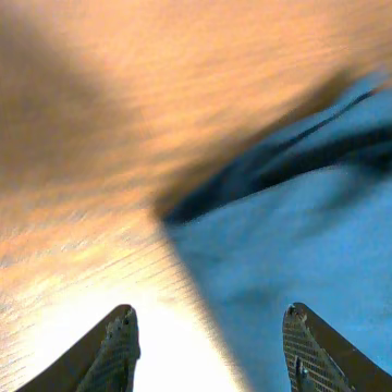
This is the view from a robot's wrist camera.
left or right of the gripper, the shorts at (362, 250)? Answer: Right
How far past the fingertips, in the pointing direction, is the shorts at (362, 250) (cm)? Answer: 17.1 centimeters
